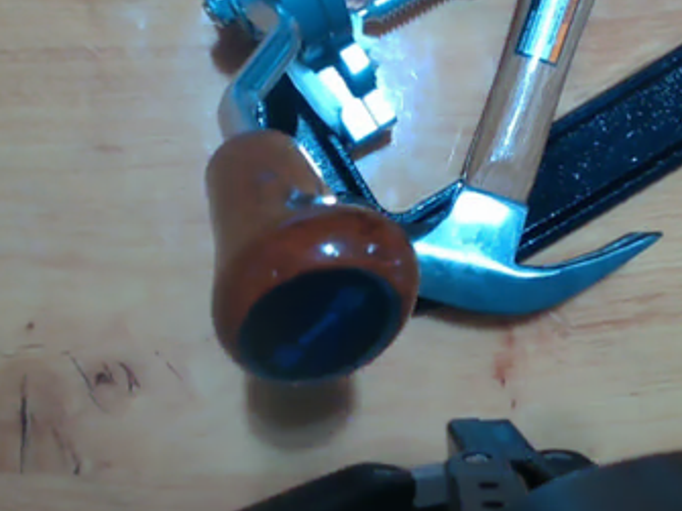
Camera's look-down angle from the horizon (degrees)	89°
